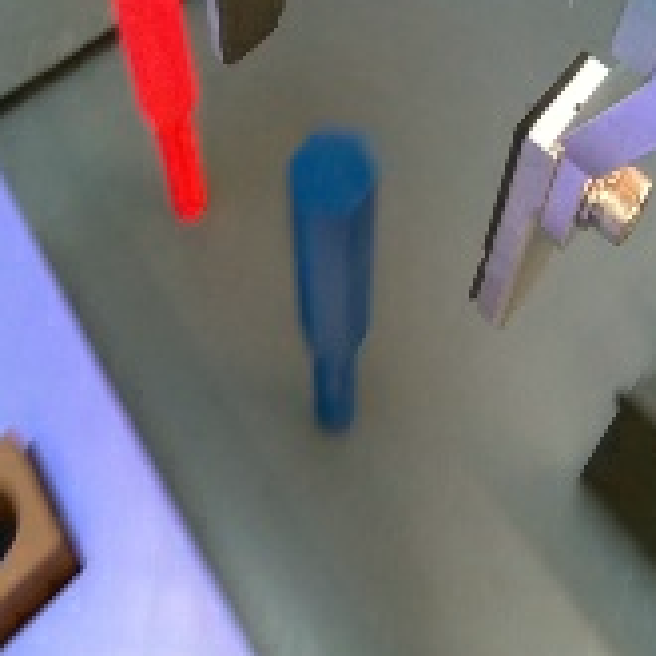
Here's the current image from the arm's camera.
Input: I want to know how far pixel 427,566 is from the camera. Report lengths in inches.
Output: ~8.4 in
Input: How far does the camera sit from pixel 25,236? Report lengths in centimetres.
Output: ~20.4 cm
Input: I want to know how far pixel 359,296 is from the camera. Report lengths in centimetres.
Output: ~17.7 cm
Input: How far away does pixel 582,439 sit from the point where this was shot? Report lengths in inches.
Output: ~9.1 in
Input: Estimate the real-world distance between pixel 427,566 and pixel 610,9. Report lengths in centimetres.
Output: ~25.5 cm
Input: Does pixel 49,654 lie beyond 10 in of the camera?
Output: no
